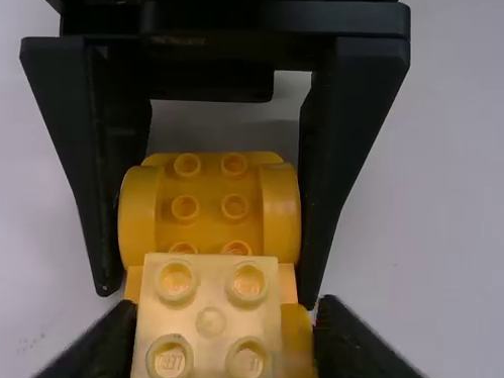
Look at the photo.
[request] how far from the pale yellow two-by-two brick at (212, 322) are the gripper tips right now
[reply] 0.8 cm.
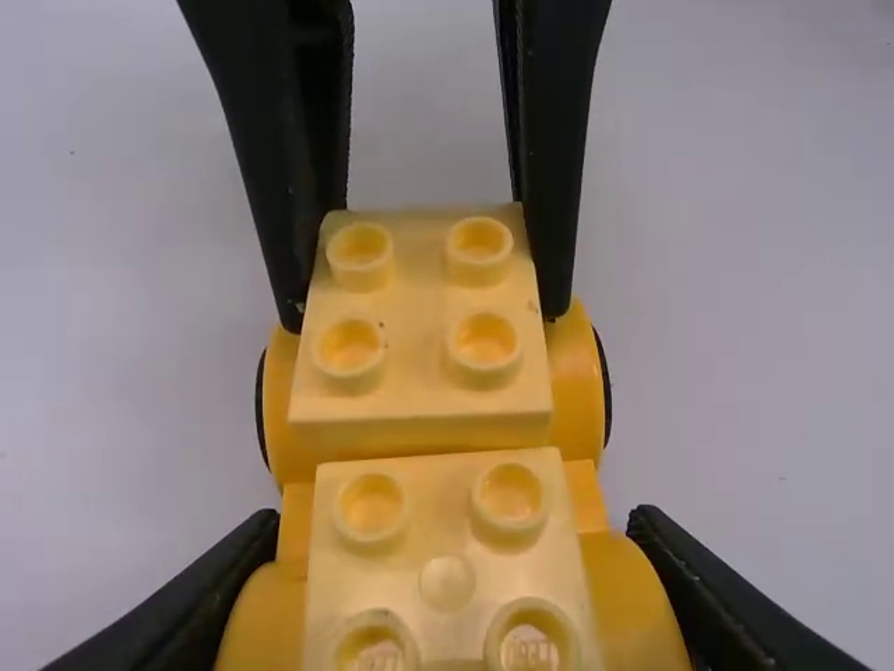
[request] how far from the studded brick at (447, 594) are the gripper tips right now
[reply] 3.6 cm.
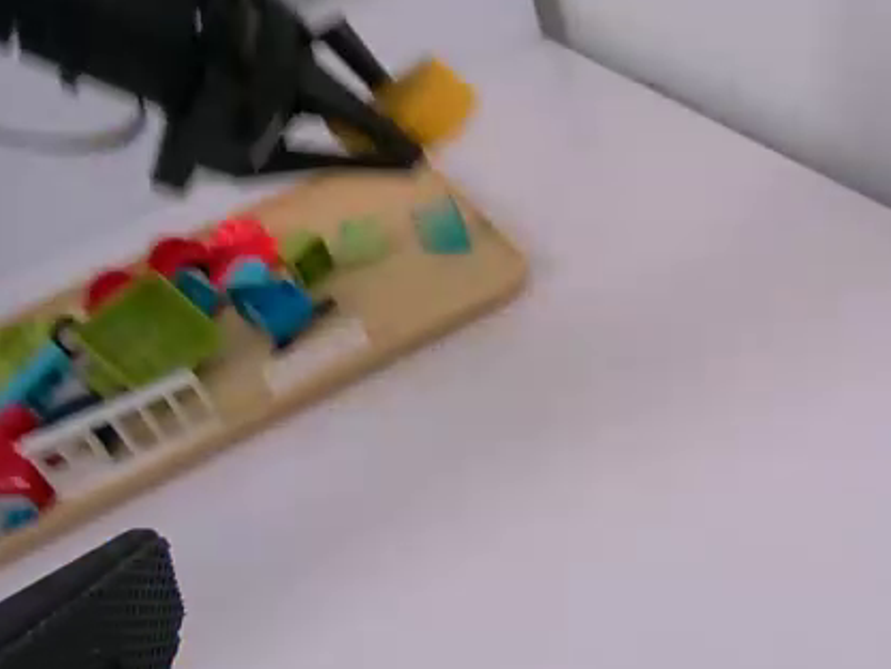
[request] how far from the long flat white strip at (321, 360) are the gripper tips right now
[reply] 44.2 cm.
